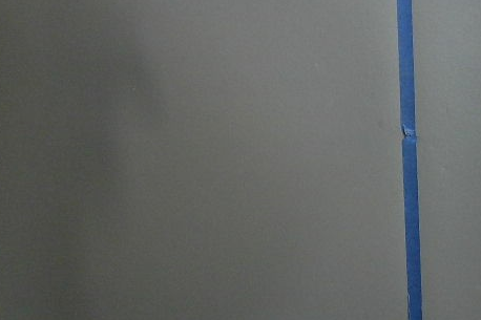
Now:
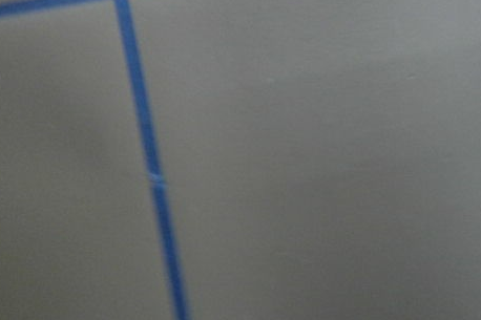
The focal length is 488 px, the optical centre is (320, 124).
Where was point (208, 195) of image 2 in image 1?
[459, 157]
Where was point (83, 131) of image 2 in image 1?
[345, 76]
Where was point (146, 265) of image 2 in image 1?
[386, 217]
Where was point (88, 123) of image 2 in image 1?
[352, 68]
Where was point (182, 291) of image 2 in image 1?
[417, 248]
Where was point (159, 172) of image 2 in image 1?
[413, 127]
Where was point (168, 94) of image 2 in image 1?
[434, 49]
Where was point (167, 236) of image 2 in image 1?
[411, 191]
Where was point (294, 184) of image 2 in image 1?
out of view
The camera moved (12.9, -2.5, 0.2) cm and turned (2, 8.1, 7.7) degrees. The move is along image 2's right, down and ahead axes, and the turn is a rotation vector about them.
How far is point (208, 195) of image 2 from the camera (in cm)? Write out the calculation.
Same point in image 1: (459, 157)
Lens distortion: small
Corrected for the turn = (459, 157) rotated by (-2, -8.1, -7.7) degrees = (391, 159)
Parallax in x = 391 - 208 = 183 px
Pixels from centre = 391 - 320 = 71 px
Depth = (focal length × move right - pixels from centre × move ahead) / parallax = (488 × 12.9 - 71 × 0.2) / 183 = (6295.2 - 14.2) / 183 = 6281 / 183 = 34.3 cm
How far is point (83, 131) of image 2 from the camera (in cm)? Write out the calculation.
Same point in image 1: (345, 76)
Lens distortion: small
Corrected for the turn = (345, 76) rotated by (-2, -8.1, -7.7) degrees = (271, 95)
Parallax in x = 271 - 83 = 188 px
Pixels from centre = 271 - 320 = -49 px
Depth = (focal length × move right - pixels from centre × move ahead) / parallax = (488 × 12.9 - (-49) × 0.2) / 188 = (6295.2 - (-9.8)) / 188 = 6305 / 188 = 33.5 cm
